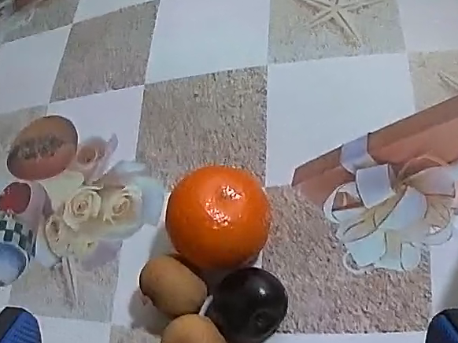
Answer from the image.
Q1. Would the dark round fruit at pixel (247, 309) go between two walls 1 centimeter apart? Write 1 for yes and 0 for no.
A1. 0

